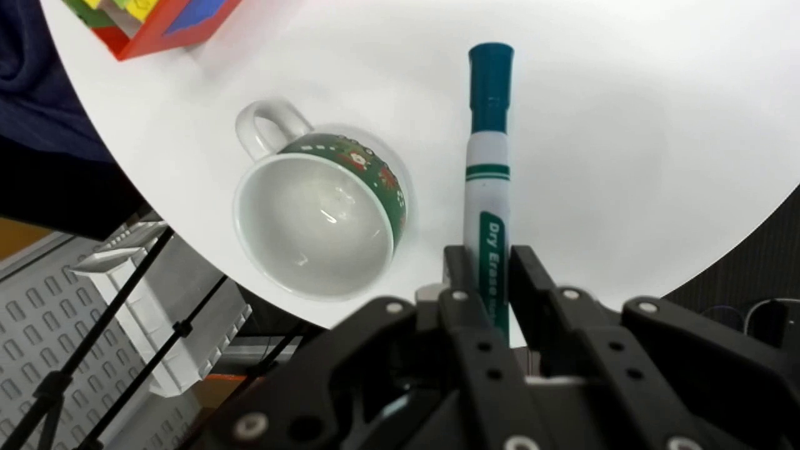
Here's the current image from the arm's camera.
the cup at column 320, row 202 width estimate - 12 cm
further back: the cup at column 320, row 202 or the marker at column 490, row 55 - the cup
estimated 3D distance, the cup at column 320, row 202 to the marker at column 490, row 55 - 26 cm
